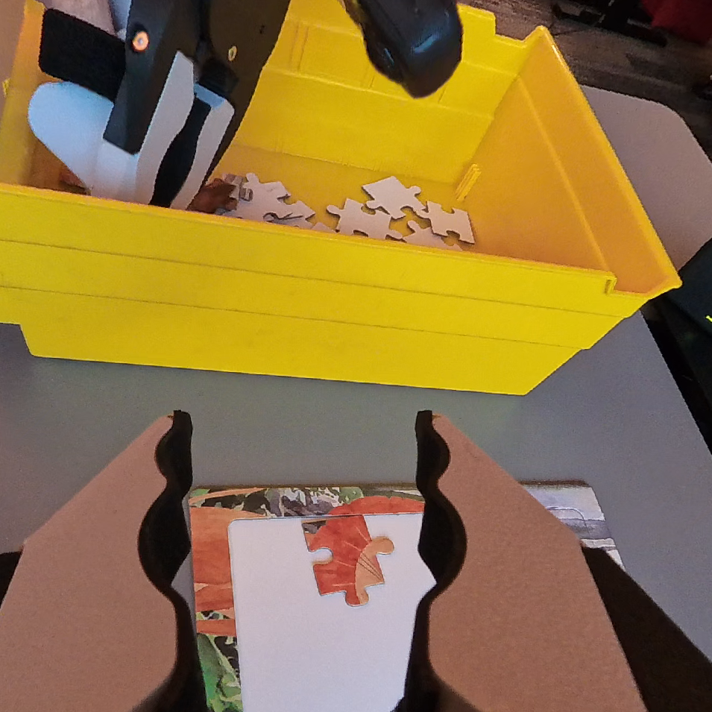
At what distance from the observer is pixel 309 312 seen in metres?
0.268

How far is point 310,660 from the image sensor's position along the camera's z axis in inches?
8.77

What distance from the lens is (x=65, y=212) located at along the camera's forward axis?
0.674 ft

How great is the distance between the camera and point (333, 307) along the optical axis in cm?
26.7

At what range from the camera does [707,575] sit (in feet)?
1.039

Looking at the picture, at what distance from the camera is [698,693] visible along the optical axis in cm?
6.7

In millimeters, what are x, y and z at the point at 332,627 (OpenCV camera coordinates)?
(-11, 114, 235)

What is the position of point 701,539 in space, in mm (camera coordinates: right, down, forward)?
(188, 104, 331)

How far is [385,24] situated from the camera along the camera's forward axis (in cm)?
24.0

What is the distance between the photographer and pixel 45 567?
3.18 inches

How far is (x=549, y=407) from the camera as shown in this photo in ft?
1.183
